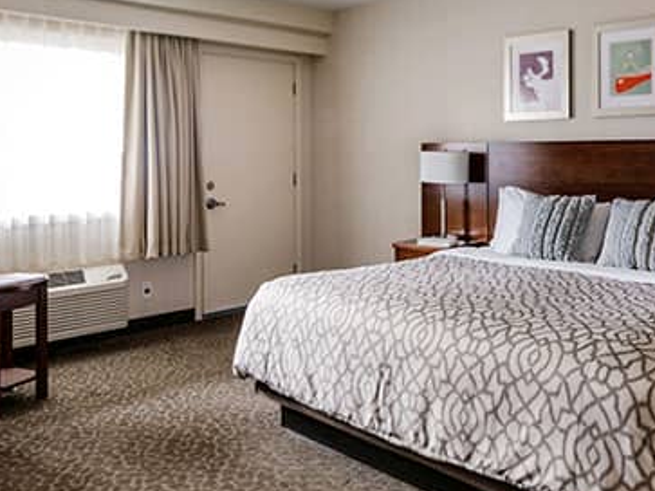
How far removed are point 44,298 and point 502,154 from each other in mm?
3187

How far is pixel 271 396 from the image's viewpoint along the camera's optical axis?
3686 millimetres

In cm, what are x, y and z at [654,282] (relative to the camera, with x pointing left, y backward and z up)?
(-159, -352, -18)

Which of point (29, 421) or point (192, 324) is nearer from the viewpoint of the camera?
point (29, 421)

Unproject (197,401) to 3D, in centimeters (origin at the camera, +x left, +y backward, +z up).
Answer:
(72, -418, -87)

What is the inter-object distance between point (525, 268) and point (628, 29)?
1794mm

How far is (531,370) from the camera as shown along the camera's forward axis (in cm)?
247

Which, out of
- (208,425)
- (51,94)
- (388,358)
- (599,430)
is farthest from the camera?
(51,94)

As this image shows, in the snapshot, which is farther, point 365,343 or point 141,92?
point 141,92

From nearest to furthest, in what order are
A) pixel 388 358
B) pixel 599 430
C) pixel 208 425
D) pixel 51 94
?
pixel 599 430 → pixel 388 358 → pixel 208 425 → pixel 51 94

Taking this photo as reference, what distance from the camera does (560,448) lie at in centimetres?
236

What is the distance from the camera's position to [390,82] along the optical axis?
6.26 metres

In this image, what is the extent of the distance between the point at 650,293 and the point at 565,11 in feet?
8.27

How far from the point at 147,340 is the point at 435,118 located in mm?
2824

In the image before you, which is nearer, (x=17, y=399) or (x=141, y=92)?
(x=17, y=399)

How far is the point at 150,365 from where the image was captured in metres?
4.93

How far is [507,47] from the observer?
5289mm

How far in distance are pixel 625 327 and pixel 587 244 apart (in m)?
1.81

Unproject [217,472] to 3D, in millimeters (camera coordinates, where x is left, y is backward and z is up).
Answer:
(472, -3235, -978)

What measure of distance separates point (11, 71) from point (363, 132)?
2.85 m

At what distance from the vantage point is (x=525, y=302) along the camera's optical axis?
122 inches

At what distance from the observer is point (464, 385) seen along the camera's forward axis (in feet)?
8.72

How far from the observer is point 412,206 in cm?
617
